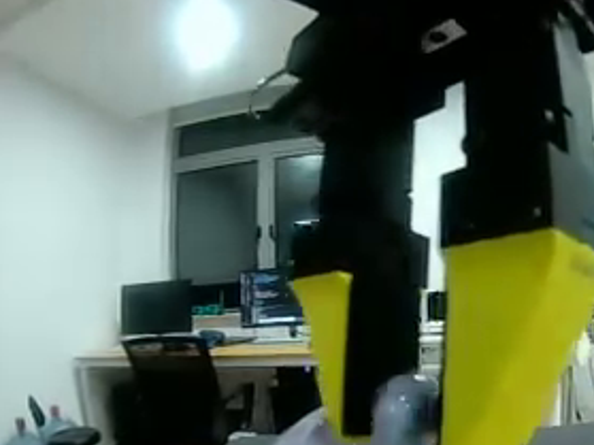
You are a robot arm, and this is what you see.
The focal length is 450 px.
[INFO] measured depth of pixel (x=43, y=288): 8.0 ft
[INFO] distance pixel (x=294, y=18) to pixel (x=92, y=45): 4.0 ft
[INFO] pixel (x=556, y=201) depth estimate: 0.2 ft
